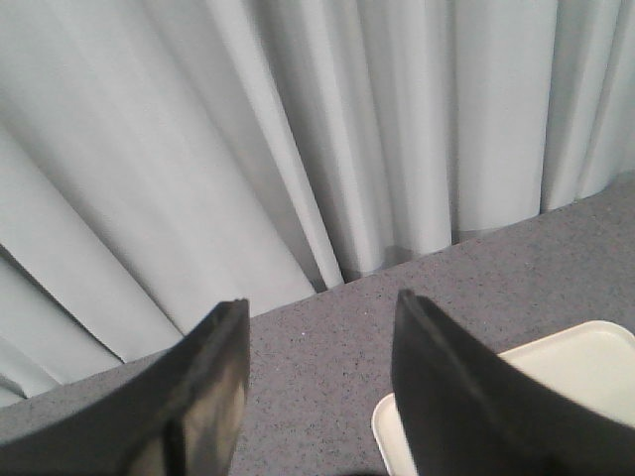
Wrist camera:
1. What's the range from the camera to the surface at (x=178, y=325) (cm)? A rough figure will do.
It's roughly 68 cm from the lens.
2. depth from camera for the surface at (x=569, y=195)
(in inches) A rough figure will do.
Looks like 28 in.
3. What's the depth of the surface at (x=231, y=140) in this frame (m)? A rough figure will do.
Looks like 0.54 m.
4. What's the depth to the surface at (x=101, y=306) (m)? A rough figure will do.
Maybe 0.59 m.
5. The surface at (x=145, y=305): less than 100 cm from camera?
yes
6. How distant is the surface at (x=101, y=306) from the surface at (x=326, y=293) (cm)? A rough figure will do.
They're about 29 cm apart.
